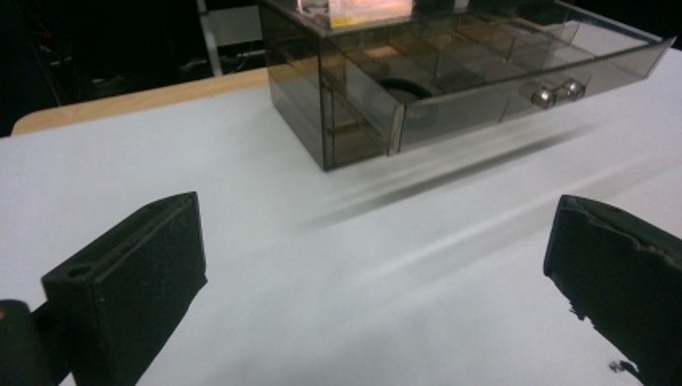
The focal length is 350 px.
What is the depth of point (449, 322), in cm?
18.7
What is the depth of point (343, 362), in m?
0.171
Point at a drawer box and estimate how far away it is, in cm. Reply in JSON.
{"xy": [396, 73], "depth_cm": 23.4}
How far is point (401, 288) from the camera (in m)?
0.202
